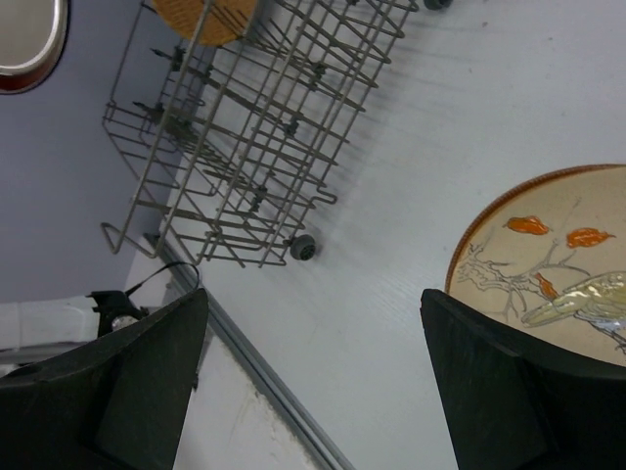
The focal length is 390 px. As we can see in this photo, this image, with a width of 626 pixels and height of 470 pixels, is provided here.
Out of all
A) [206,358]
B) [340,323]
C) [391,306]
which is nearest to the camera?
[391,306]

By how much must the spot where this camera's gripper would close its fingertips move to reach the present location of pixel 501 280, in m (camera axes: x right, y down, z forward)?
(0.146, 0.010, 0.152)

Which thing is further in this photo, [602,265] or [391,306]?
[391,306]

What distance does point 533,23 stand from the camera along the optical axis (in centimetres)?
35.2

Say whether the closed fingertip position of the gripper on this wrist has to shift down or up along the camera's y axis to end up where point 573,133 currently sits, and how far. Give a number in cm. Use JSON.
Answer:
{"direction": "up", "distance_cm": 11.0}

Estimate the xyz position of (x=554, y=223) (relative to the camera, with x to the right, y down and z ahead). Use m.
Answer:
(0.174, -0.010, 0.280)

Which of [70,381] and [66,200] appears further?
[66,200]

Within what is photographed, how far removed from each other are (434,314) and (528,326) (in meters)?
0.193

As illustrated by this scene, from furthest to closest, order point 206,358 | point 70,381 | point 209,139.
point 209,139, point 206,358, point 70,381

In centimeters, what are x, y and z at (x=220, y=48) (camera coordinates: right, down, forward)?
(-18.2, -35.4, 71.6)

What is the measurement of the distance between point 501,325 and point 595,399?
0.046 meters

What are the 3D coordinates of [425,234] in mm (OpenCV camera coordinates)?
(112, -3, 400)

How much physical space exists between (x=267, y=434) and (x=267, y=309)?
168mm

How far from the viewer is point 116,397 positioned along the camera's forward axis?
81 millimetres

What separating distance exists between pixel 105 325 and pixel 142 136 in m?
0.410

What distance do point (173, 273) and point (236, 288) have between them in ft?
0.695

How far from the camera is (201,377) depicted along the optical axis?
0.655 metres

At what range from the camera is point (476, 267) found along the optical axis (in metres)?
0.312

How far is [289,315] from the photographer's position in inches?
20.83

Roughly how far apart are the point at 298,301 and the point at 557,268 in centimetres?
32.0

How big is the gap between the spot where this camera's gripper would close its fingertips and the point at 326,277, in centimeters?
34.2

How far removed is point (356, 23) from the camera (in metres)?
0.500

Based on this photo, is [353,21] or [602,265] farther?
[353,21]

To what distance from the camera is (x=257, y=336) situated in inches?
22.43

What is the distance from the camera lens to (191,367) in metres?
0.129

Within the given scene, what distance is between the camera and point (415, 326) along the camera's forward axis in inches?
15.54

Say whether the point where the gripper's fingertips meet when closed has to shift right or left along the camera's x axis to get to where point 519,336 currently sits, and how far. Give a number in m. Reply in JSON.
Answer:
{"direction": "right", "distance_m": 0.052}
